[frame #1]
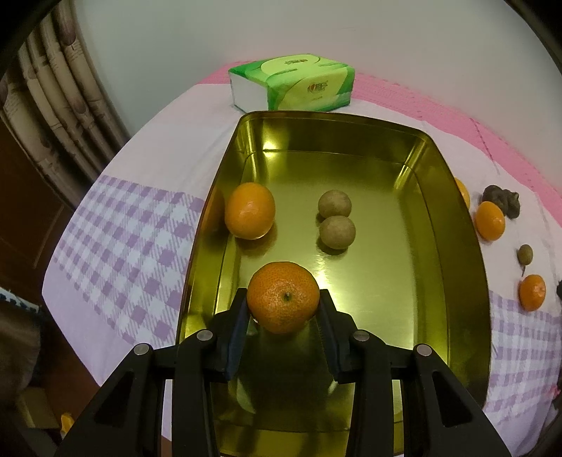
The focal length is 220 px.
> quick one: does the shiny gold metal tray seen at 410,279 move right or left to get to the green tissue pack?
left
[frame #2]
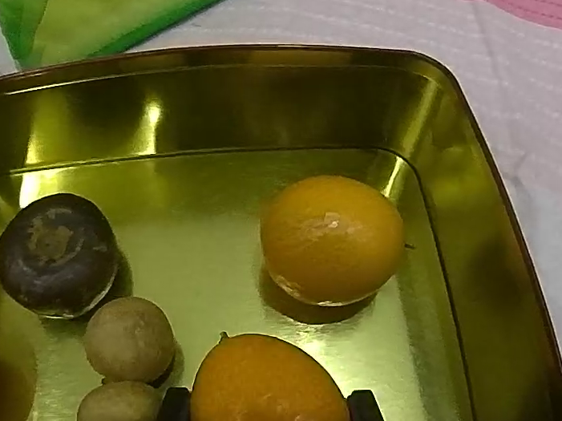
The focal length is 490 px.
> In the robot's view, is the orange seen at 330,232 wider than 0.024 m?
Yep.
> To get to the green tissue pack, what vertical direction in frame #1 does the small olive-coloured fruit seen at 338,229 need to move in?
up
